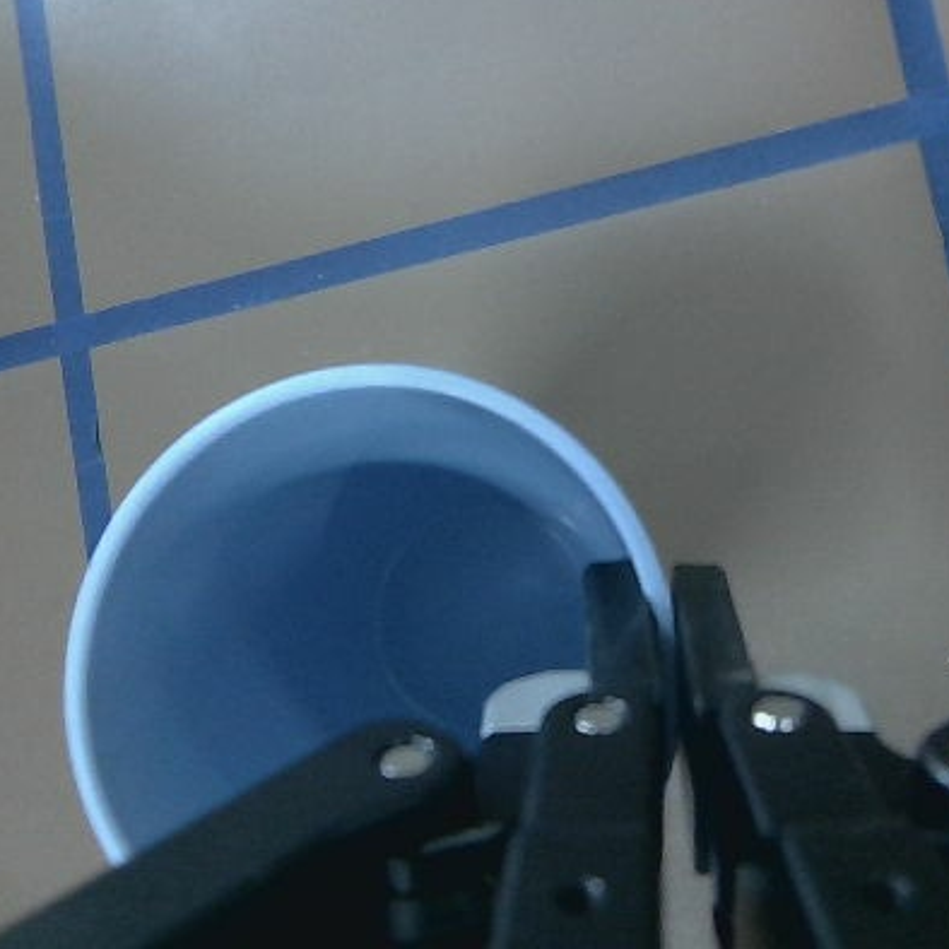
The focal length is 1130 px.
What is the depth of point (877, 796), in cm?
10.0
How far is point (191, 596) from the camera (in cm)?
18.6
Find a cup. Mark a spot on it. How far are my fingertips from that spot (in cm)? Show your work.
Where the fingertips would meet: pixel (659, 640), depth ≈ 15.9 cm
Cup: pixel (307, 588), depth ≈ 21.6 cm
Forward = object depth - fingertip depth = 21.6 - 15.9 = 5.7 cm
Right of the fingertips ≈ -6.4 cm
Down from the fingertips ≈ 0.4 cm
Straight-line distance = sqrt(forward^2 + right^2 + down^2) = sqrt(5.7^2 + (-6.4)^2 + 0.4^2) = 8.6 cm
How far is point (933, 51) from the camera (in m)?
0.26
